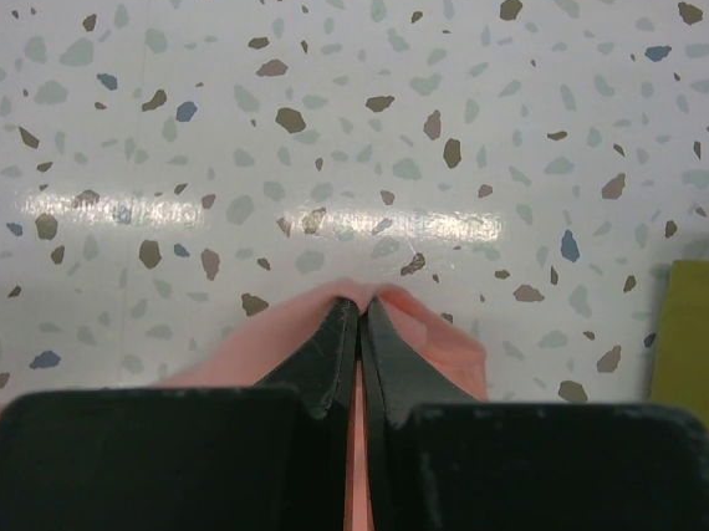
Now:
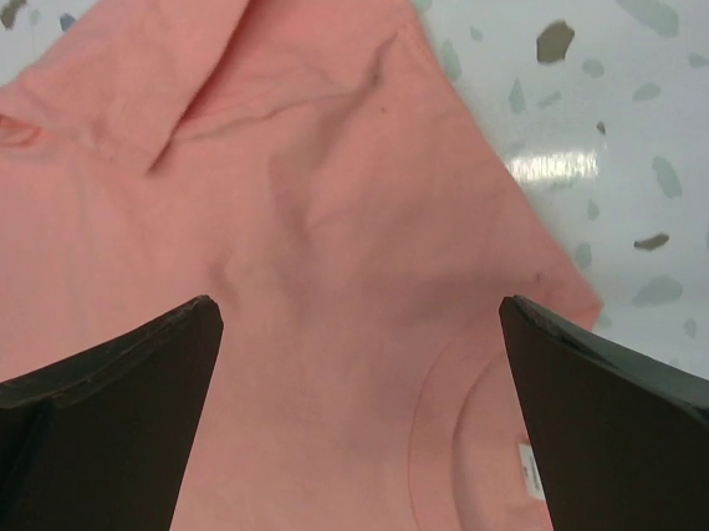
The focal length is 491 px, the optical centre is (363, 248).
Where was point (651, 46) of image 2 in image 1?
[564, 21]
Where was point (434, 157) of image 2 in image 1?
[432, 63]
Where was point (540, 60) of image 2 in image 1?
[501, 17]
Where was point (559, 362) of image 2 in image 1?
on the gripper
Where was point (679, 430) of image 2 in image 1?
on the gripper
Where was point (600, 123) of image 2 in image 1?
[532, 60]
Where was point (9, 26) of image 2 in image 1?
out of view
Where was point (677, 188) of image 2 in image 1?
[573, 105]
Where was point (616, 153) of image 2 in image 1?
[540, 79]
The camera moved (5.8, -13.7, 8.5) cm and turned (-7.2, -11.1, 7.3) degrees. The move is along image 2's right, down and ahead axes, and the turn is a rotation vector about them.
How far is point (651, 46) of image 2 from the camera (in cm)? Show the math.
In image 1: (564, 21)
Lens distortion: small
Without the rotation = (564, 21) rotated by (7.2, 11.1, -7.3) degrees = (666, -125)
Parallax in y = -125 − 46 = -171 px
Pixels from centre = -125 − 248 = -373 px
Depth = (focal length × move down − pixels from centre × move ahead) / parallax = (491 × (-13.7) − (-373) × 8.5) / (-171) = (-6726.7 − (-3170.5)) / (-171) = -3556.2 / (-171) = 20.8 cm
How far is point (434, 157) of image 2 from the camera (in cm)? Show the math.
In image 1: (432, 63)
Lens distortion: small
Without the rotation = (432, 63) rotated by (7.2, 11.1, -7.3) degrees = (509, -36)
Parallax in y = -36 − 157 = -193 px
Pixels from centre = -36 − 248 = -284 px
Depth = (focal length × move down − pixels from centre × move ahead) / parallax = (491 × (-13.7) − (-284) × 8.5) / (-193) = (-6726.7 − (-2414)) / (-193) = -4312.7 / (-193) = 22.3 cm
